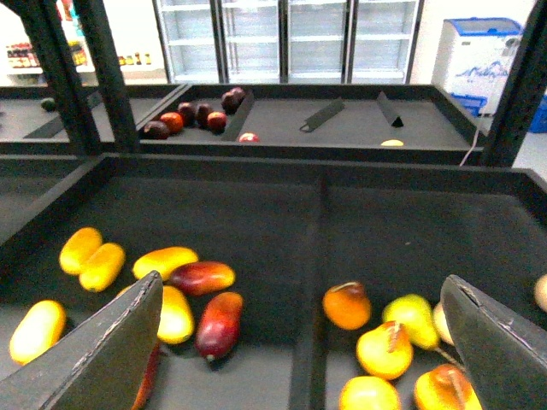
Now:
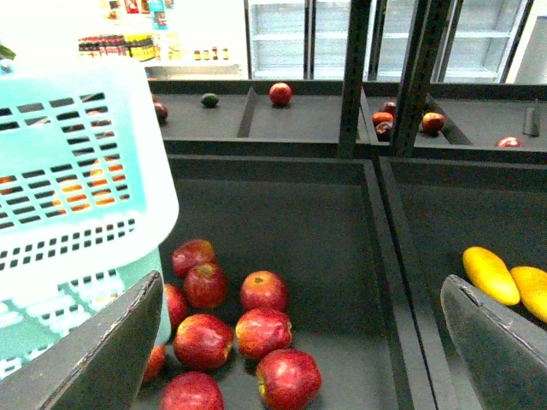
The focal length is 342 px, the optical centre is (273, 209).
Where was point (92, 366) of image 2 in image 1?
on the gripper
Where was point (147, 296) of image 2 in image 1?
on the gripper
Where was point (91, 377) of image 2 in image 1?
on the gripper
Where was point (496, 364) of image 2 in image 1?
on the gripper
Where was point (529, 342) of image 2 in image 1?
on the gripper
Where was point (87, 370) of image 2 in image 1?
on the gripper
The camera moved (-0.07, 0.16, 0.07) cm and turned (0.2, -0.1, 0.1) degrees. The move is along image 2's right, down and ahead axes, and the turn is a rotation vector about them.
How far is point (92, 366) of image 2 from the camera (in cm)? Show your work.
Match in image 1: it moves with the camera, so can't triangulate
Depth ≈ 6.7 cm
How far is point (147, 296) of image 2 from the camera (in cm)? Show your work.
Match in image 1: it moves with the camera, so can't triangulate
Depth ≈ 8.8 cm
